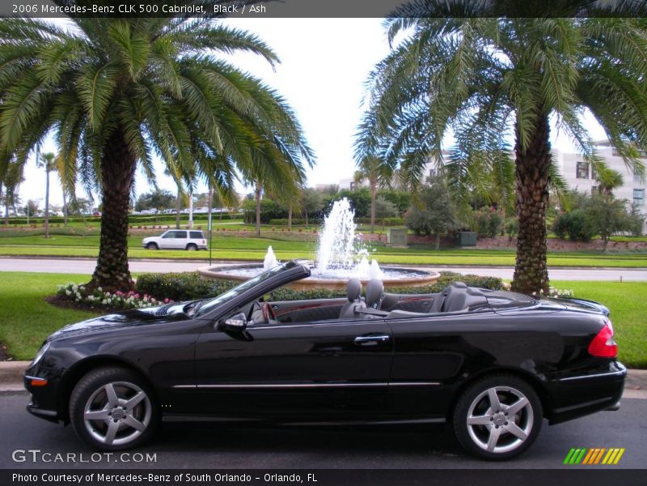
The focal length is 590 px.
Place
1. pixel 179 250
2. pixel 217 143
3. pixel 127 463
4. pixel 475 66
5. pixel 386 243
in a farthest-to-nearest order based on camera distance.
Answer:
pixel 386 243
pixel 179 250
pixel 475 66
pixel 217 143
pixel 127 463

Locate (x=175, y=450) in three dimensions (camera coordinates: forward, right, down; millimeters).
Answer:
(4344, -1096, 1531)

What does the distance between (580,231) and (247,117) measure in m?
42.9

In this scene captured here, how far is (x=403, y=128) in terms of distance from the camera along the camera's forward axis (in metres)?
10.7

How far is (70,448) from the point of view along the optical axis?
14.4ft

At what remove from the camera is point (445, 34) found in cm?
949

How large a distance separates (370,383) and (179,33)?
25.5 feet

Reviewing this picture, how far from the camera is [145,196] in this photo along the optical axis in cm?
7519

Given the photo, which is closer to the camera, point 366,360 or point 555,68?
point 366,360

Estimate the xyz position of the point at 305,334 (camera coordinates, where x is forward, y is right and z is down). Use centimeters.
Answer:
(428, -13, 67)

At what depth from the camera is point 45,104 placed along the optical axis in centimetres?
917

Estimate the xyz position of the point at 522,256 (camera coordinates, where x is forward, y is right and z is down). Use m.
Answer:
(11.19, 3.77, 0.25)

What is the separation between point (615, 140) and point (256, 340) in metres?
8.04

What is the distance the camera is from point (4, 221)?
207 feet

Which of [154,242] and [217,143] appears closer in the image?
[217,143]

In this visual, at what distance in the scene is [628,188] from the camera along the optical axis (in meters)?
65.7

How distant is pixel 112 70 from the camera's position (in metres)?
8.76

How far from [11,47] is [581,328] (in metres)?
8.70

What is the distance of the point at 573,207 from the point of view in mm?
49375

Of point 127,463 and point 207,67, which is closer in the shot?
point 127,463

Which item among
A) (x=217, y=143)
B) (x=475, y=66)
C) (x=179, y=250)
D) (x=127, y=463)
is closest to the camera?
(x=127, y=463)

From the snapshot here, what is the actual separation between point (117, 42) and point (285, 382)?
5992 mm

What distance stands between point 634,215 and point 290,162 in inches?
1702
